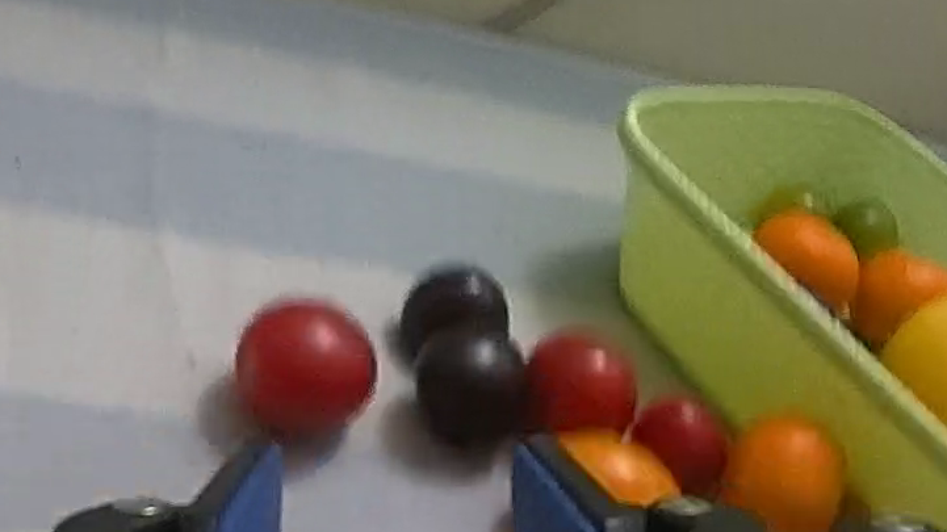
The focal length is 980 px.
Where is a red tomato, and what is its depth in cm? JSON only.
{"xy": [304, 360], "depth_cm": 20.0}
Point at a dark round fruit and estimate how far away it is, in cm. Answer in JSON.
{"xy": [470, 377], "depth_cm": 21.6}
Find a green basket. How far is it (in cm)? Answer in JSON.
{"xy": [755, 342], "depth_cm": 24.2}
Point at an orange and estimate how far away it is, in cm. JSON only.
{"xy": [814, 252], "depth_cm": 29.8}
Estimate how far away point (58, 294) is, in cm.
21.9
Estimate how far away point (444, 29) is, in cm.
42.9
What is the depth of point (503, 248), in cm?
29.6
